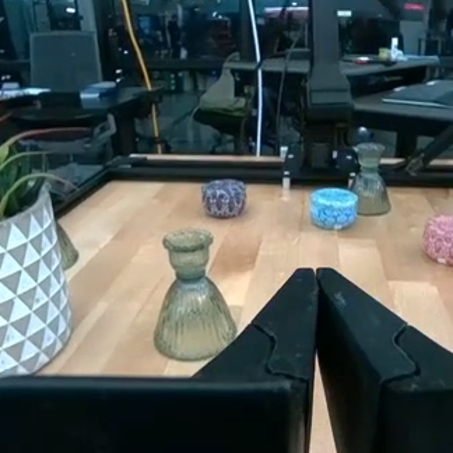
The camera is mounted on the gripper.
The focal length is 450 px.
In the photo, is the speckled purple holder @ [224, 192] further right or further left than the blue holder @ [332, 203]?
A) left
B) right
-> A
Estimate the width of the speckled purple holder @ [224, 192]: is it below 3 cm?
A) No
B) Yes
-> A
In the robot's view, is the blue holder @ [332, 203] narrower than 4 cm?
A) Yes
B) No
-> B
